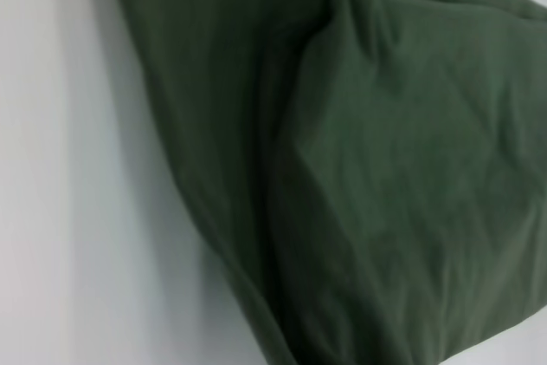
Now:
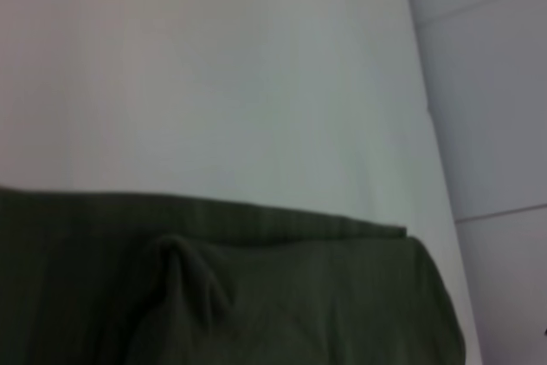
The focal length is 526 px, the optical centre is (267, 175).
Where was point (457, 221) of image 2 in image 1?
out of view
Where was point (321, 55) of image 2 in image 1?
out of view
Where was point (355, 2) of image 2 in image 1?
out of view
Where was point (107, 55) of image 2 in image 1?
out of view
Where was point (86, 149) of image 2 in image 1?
out of view
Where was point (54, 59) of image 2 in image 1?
out of view
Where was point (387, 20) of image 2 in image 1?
out of view
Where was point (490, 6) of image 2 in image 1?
out of view
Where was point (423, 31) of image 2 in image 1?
out of view
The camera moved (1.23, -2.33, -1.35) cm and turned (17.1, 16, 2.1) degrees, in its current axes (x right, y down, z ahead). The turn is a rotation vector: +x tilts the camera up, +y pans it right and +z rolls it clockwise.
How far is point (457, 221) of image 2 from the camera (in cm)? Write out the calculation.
In image 1: out of view, so can't triangulate
Estimated depth ~ 91.5 cm
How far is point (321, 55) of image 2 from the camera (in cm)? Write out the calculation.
In image 1: out of view, so can't triangulate
Estimated depth ~ 53.9 cm
